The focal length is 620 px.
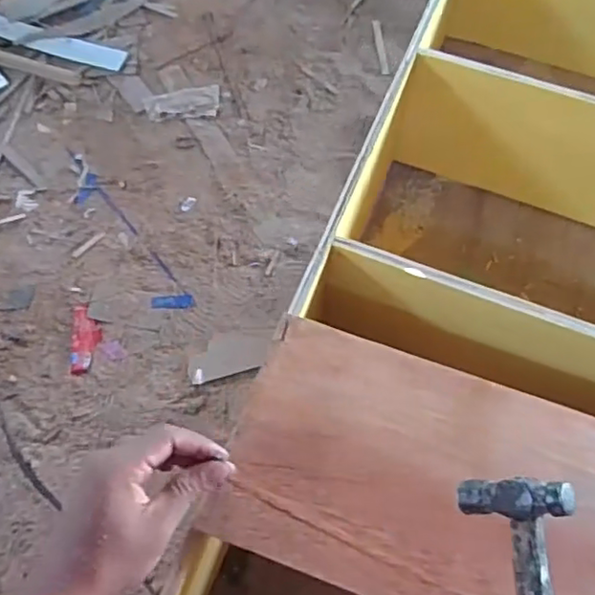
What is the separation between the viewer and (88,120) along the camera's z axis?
6.812 ft

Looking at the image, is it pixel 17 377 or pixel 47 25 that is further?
pixel 47 25

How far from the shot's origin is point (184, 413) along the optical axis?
1.599 metres

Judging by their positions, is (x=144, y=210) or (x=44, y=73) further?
(x=44, y=73)

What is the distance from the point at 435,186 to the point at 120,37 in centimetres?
178.8

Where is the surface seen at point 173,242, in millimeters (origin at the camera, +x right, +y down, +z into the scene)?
(-366, -162, 1828)

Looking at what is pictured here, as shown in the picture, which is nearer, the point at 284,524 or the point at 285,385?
the point at 284,524

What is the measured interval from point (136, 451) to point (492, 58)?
90.7cm

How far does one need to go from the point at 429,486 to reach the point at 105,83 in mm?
2064

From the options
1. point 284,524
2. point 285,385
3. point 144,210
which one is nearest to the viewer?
point 284,524

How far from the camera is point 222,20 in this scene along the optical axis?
236.8 cm

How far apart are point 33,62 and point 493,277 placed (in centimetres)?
200.0

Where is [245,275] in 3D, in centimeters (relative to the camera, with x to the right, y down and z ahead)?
(-14.9, -6.4, 177.5)

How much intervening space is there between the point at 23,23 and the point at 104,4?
0.301 meters

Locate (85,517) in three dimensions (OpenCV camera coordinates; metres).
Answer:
(-0.138, 0.143, 0.403)

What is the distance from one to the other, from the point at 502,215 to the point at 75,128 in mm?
1614

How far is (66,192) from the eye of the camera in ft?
6.307

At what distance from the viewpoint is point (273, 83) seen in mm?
2165

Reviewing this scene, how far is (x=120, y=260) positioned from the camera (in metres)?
1.785

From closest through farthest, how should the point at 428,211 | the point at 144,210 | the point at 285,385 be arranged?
the point at 285,385 → the point at 428,211 → the point at 144,210

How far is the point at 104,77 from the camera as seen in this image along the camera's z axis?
2.193 meters

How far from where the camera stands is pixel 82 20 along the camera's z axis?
7.529ft

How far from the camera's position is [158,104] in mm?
2107
